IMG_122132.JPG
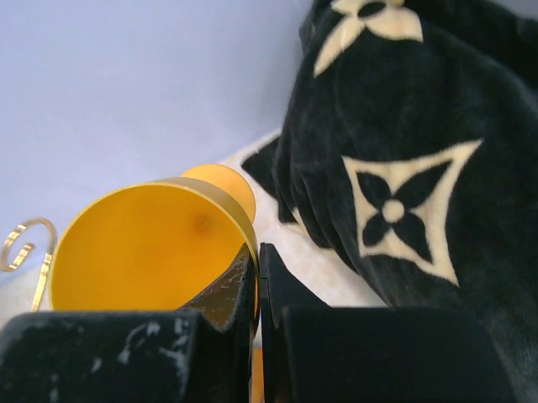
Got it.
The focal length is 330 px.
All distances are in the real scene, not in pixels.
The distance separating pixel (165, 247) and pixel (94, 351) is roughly 14.8 centimetres.
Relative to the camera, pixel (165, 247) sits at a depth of 17.5 centimetres.
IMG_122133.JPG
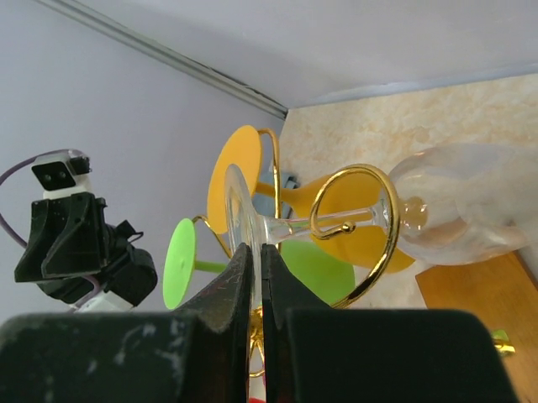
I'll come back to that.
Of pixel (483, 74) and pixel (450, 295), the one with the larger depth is pixel (483, 74).
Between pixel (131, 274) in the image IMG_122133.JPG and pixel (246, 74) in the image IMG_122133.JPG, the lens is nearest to pixel (131, 274) in the image IMG_122133.JPG.
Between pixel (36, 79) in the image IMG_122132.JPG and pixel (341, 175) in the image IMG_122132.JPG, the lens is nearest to pixel (341, 175) in the image IMG_122132.JPG.
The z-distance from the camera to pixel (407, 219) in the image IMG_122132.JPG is 28.0 centimetres.
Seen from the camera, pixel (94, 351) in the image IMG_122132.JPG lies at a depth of 3.1 centimetres.
